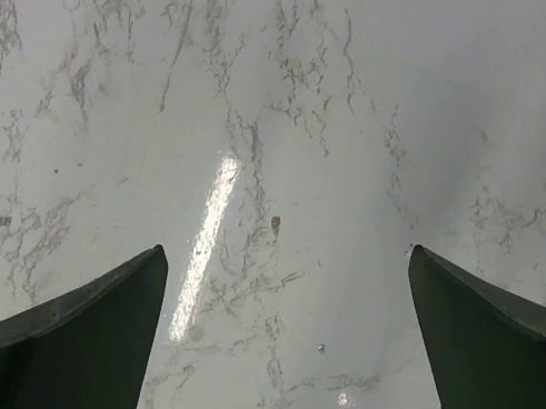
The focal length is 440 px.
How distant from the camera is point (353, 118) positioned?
29.1cm

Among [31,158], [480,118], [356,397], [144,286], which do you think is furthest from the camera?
[31,158]

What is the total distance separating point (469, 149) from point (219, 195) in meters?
0.175

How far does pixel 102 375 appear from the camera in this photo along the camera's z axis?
103mm

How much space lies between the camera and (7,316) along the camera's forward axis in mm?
380

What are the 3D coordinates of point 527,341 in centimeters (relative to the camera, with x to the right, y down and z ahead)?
(4.5, 2.4, 7.5)

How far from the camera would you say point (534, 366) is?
7.3 cm

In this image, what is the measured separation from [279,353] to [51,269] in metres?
0.200

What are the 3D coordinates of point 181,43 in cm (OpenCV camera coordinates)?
(-6.6, -11.7, 31.6)

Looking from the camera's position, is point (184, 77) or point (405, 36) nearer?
point (405, 36)

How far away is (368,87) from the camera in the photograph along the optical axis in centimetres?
28.6

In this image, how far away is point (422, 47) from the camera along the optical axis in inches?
10.84

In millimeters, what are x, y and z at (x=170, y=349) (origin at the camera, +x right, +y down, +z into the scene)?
(-80, 113, 344)

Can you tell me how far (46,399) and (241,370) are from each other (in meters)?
0.266

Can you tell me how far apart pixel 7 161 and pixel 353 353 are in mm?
315

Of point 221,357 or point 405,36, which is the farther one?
point 221,357

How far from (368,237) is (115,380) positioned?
21.5cm

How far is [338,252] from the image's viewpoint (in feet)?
0.993

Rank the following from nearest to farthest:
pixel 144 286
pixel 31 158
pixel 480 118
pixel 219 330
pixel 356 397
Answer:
pixel 144 286 → pixel 480 118 → pixel 356 397 → pixel 219 330 → pixel 31 158

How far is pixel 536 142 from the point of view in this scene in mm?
264

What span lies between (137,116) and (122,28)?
66 millimetres

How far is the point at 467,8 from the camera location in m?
0.266

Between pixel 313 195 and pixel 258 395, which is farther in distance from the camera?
pixel 258 395
